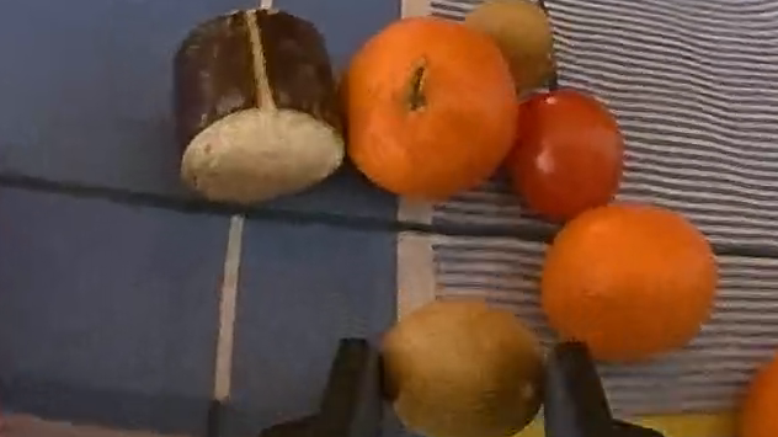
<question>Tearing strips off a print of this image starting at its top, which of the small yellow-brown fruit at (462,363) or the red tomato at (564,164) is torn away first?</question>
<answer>the red tomato</answer>
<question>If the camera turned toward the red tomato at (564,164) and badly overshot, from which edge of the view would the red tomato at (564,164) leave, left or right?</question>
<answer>left</answer>
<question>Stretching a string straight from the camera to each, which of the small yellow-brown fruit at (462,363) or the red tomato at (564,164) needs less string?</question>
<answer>the small yellow-brown fruit</answer>
